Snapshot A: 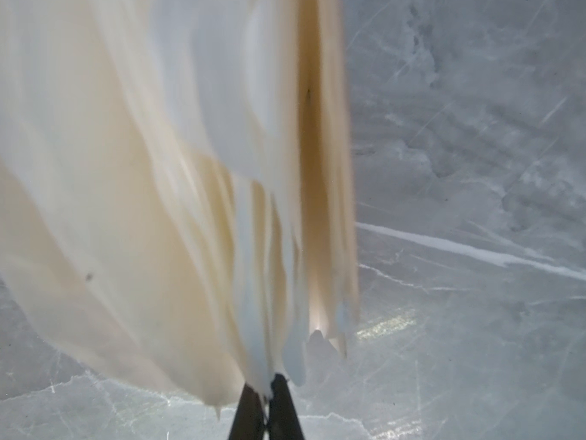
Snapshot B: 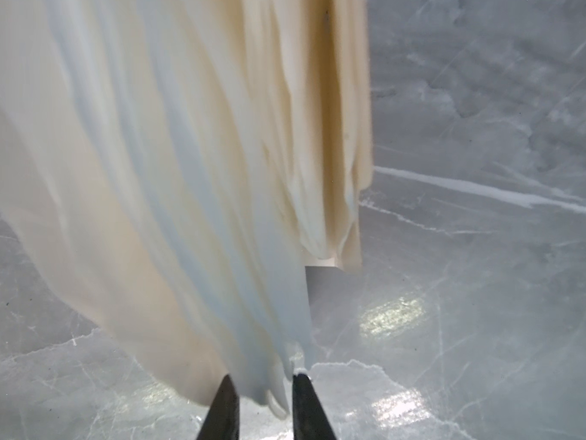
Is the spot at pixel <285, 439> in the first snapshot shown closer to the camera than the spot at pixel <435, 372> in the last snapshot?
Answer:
Yes
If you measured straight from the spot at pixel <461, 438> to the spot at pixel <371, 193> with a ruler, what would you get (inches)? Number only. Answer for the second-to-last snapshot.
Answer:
4.7
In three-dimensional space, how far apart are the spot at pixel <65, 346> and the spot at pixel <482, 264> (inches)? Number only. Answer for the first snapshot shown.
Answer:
8.7
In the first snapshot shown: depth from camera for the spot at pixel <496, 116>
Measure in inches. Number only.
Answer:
5.7
